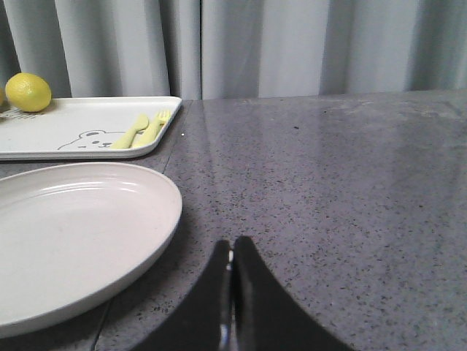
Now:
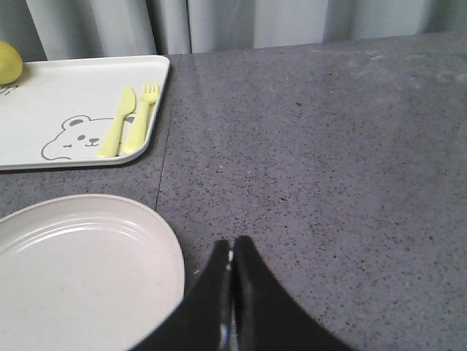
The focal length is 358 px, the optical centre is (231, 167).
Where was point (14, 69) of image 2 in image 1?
[43, 99]
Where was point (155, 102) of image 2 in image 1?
[165, 123]
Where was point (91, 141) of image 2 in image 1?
[104, 144]
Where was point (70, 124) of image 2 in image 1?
[87, 135]
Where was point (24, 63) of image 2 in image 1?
[52, 99]
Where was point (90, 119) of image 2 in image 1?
[105, 132]
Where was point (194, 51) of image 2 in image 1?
[204, 98]
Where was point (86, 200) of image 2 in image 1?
[95, 168]
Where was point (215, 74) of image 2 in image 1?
[221, 110]
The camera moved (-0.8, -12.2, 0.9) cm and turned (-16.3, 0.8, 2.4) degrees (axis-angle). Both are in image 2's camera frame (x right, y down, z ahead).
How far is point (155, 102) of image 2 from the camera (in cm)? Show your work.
Match in image 1: (165, 123)
Lens distortion: small
With the camera's turn undone = (165, 123) rotated by (16.3, -0.8, -2.4) degrees = (150, 16)
Shift in y = 16 - 102 = -86 px
Pixels from centre = 16 - 167 = -151 px
Depth = (focal length × move down - pixels from centre × move ahead) / shift = (358 × (-12.2) - (-151) × 0.9) / (-86) = (-4367.6 - (-135.9)) / (-86) = -4231.7 / (-86) = 49.2 cm
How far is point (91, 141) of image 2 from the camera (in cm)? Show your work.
Match in image 1: (104, 144)
Lens distortion: small
With the camera's turn undone = (104, 144) rotated by (16.3, -0.8, -2.4) degrees = (87, 42)
Shift in y = 42 - 141 = -99 px
Pixels from centre = 42 - 167 = -125 px
Depth = (focal length × move down - pixels from centre × move ahead) / shift = (358 × (-12.2) - (-125) × 0.9) / (-99) = (-4367.6 - (-112.5)) / (-99) = -4255.1 / (-99) = 43.0 cm
